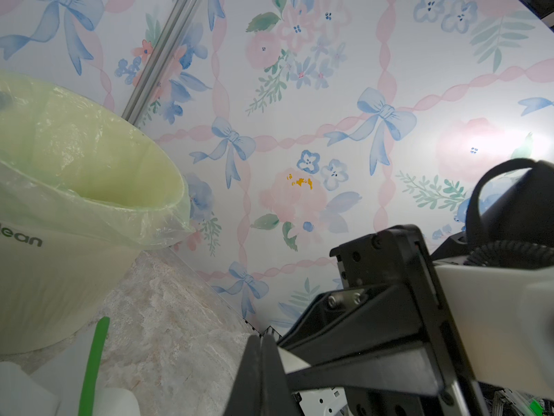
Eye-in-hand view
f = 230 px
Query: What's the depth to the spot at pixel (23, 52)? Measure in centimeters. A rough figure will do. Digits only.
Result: 40
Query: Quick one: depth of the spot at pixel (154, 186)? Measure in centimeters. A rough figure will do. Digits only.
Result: 42
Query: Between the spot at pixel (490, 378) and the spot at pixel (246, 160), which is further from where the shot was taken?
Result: spot at pixel (246, 160)
